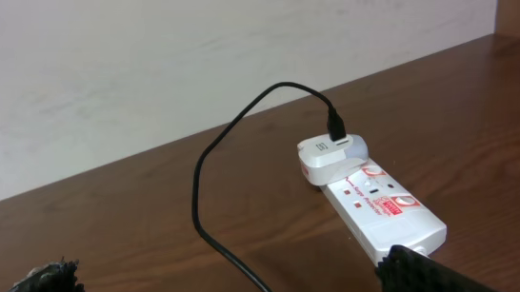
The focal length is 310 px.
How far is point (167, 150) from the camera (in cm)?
60.4
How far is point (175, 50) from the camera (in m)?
0.544
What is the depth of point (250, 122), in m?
0.591
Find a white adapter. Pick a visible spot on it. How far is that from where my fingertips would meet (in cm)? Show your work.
Where the fingertips would meet: pixel (218, 283), depth ≈ 9.5 cm
White adapter: pixel (332, 160), depth ≈ 32.1 cm
Ahead = object depth - fingertip depth = 32.1 - 9.5 = 22.6 cm
Right of the fingertips ≈ 11.9 cm
Down from the fingertips ≈ -4.5 cm
Distance = sqrt(ahead^2 + right^2 + down^2) = sqrt(22.6^2 + 11.9^2 + (-4.5)^2) = 25.9 cm
